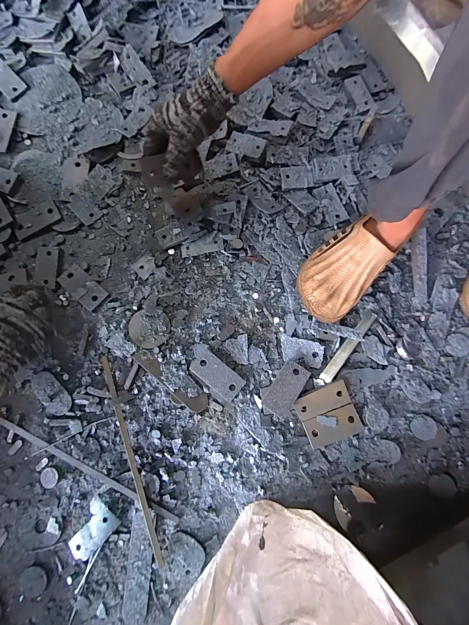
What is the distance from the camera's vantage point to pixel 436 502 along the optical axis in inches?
19.07

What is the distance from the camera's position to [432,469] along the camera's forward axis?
1.617 feet

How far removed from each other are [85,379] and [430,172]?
586 millimetres

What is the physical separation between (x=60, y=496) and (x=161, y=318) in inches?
14.07

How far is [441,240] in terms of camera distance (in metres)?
0.584

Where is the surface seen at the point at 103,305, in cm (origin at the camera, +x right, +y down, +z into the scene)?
(-26.2, -1.3, 53.5)

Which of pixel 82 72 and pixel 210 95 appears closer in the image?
pixel 210 95

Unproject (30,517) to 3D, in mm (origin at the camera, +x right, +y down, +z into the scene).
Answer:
(-356, 357, 466)

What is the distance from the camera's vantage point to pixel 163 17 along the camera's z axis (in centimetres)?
66.4

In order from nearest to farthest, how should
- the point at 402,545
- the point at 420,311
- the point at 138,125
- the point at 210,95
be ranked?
the point at 210,95 < the point at 402,545 < the point at 420,311 < the point at 138,125

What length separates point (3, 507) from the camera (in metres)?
0.469

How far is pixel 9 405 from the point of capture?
1.641 ft

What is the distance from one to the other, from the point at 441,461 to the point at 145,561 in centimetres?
55.7

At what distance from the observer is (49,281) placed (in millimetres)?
537

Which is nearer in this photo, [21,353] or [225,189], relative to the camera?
[21,353]

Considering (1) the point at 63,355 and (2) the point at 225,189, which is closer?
(1) the point at 63,355

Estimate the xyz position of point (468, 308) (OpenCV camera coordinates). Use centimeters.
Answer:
(46.2, -0.8, 52.8)

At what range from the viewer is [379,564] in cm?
40.5

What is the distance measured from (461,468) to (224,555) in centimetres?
45.0

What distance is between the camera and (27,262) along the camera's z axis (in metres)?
0.552

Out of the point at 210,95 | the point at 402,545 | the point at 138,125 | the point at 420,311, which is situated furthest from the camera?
the point at 138,125

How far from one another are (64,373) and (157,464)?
24.6 centimetres

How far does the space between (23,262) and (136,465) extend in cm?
46.5
